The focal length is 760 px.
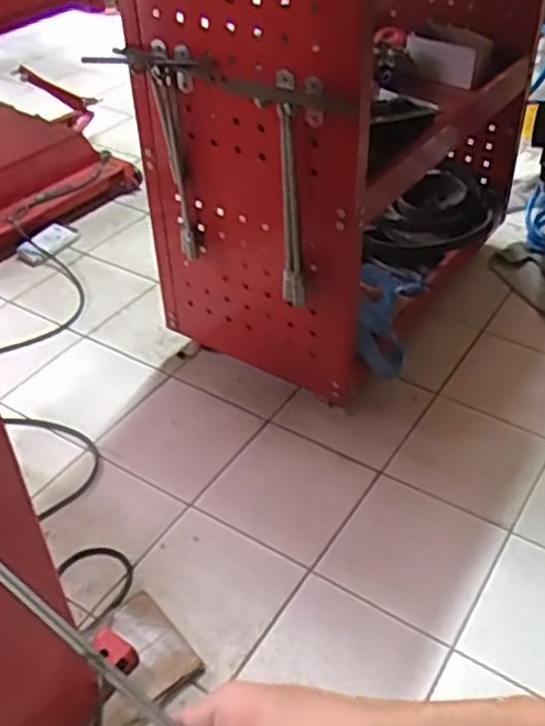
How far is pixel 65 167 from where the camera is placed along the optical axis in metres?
1.714

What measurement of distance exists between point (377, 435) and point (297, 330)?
0.723ft

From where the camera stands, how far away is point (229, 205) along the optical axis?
42.35 inches

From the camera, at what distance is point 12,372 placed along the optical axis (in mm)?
1349

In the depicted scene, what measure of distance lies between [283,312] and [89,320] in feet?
1.682

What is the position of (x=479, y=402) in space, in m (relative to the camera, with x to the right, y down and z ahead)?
(0.349, 0.066, 1.268)

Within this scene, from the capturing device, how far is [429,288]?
4.360 feet

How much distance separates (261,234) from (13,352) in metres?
0.587

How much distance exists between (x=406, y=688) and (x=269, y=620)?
0.605ft

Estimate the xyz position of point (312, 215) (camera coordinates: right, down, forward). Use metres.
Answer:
(0.052, -0.194, 0.984)

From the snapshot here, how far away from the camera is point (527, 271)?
157.1 centimetres

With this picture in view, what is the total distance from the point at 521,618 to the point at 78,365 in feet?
2.759

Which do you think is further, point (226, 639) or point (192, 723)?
point (226, 639)

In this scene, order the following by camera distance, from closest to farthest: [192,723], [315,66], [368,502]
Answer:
[192,723]
[315,66]
[368,502]

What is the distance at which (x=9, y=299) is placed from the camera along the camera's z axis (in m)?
1.551

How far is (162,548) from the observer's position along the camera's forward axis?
1.065m

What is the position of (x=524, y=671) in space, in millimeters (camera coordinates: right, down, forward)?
(300, 367, 908)

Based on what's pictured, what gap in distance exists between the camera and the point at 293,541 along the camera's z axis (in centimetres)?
105.9

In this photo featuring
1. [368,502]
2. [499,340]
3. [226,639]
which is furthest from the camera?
[499,340]

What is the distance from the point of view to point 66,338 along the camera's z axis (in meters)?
1.445

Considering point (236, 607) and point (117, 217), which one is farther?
point (117, 217)

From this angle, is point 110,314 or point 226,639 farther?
point 110,314

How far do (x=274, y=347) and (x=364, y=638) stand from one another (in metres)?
0.447
